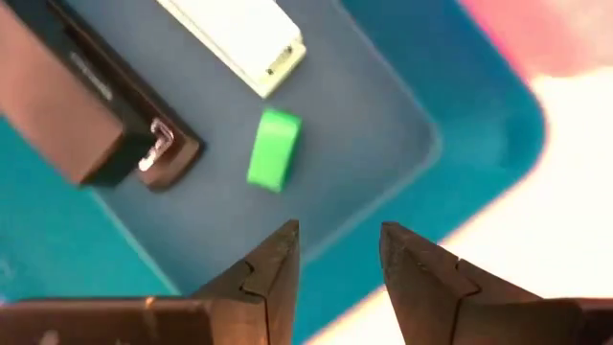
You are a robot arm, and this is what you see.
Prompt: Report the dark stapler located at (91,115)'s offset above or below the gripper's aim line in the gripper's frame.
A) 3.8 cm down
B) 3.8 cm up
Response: B) 3.8 cm up

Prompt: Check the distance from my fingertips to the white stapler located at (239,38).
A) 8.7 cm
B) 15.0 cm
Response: A) 8.7 cm

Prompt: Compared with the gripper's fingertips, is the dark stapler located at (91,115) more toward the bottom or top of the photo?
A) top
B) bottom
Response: A) top

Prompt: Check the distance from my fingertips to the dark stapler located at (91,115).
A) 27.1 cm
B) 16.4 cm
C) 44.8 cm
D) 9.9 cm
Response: D) 9.9 cm

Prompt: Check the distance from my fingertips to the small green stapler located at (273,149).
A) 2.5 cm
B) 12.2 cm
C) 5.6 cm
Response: C) 5.6 cm

